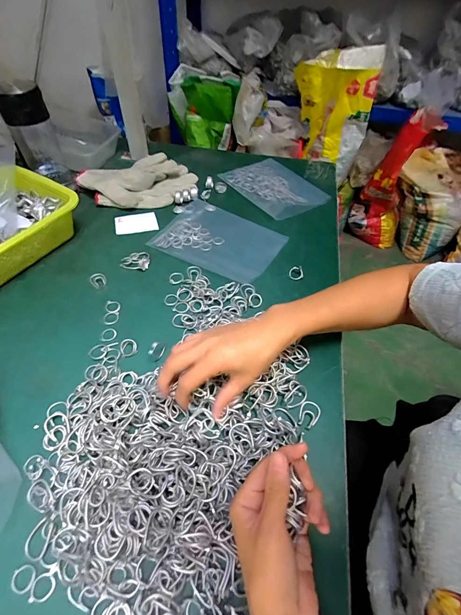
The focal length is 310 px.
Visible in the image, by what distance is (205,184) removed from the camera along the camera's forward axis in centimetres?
64.5

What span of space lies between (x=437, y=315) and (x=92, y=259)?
47.8cm

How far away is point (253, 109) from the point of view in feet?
4.48

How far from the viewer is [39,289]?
45.5 centimetres

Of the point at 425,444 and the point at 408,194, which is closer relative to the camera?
the point at 425,444

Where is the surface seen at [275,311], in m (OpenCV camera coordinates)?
(0.050, 0.004, 0.343)

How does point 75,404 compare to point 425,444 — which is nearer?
point 425,444

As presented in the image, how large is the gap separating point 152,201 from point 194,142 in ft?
3.71

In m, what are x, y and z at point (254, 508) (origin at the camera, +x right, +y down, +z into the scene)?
(0.019, 0.161, 0.245)

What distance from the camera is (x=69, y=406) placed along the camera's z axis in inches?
13.64

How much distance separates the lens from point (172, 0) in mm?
1462

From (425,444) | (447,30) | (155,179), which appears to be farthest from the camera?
(447,30)

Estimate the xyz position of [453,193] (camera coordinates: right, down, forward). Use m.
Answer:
(1.138, -0.583, 1.559)

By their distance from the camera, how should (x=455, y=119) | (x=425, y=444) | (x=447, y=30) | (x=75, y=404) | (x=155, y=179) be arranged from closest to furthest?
(x=425, y=444) < (x=75, y=404) < (x=155, y=179) < (x=447, y=30) < (x=455, y=119)

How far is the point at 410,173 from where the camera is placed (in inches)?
55.54

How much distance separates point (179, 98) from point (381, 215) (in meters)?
1.15

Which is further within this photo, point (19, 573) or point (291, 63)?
point (291, 63)

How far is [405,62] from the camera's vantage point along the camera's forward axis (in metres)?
1.50

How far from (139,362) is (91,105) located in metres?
2.35

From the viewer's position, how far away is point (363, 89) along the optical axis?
4.093ft

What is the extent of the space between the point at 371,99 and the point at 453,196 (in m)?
0.67

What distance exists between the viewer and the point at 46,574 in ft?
0.85

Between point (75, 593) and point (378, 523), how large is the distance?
0.972 ft
